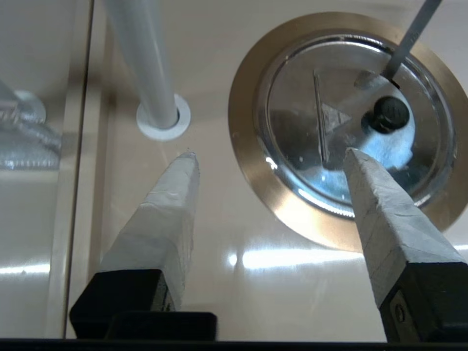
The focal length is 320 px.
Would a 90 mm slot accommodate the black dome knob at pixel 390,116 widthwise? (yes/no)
Yes
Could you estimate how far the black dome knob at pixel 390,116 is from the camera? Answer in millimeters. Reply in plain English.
The camera sees the black dome knob at pixel 390,116 at a depth of 357 mm.
